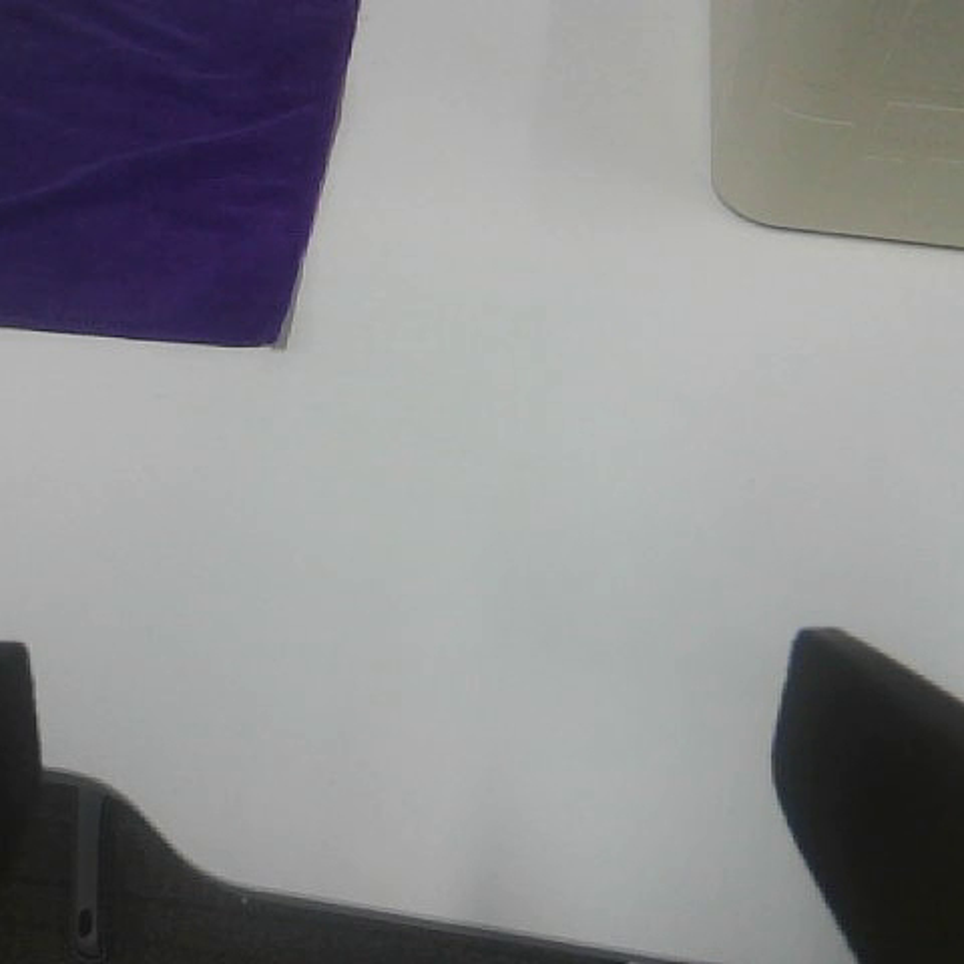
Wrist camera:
1. Is the beige bin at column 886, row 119 at a distance of less than 90 cm from the tips of the gripper fingers? Yes or no?
Yes.
